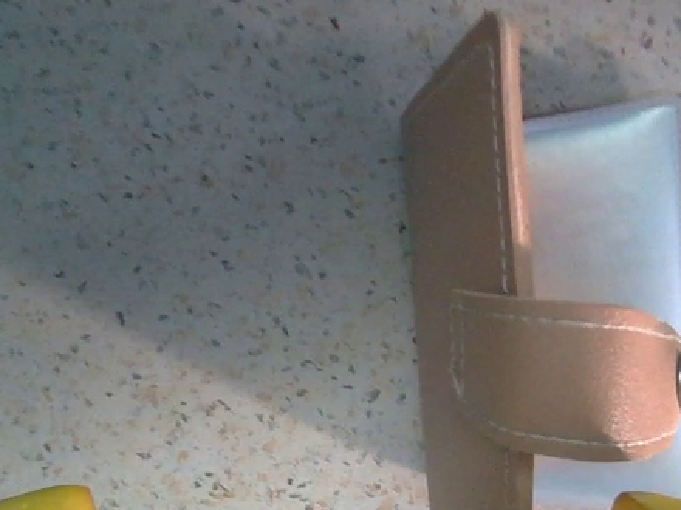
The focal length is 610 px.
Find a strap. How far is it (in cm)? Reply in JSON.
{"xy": [578, 380], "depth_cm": 8.5}
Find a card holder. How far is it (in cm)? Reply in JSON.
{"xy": [567, 306], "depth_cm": 8.5}
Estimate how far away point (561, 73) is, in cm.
16.5
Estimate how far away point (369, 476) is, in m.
0.176
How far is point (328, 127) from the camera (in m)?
0.170
